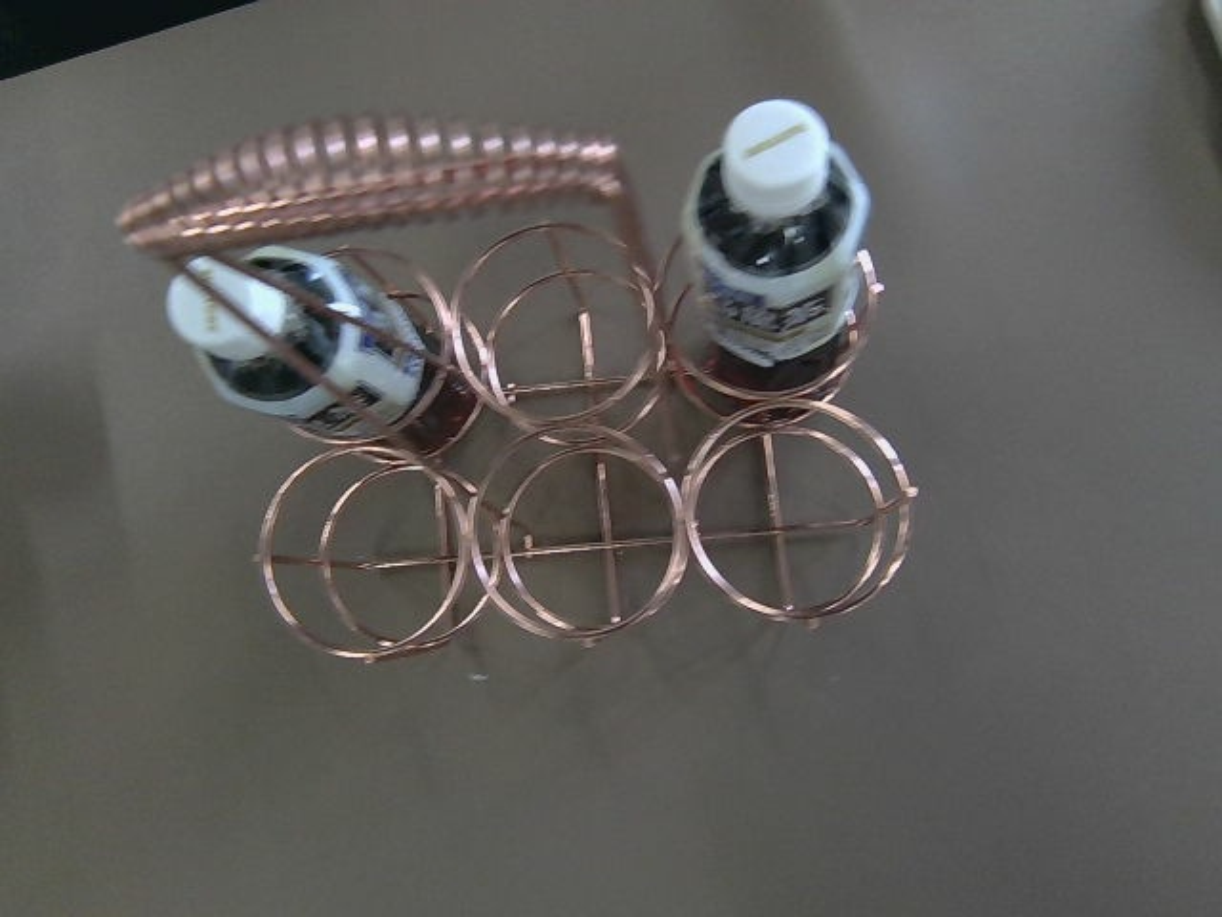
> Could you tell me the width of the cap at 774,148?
1.3 inches
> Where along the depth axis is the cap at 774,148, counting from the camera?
11.2 inches
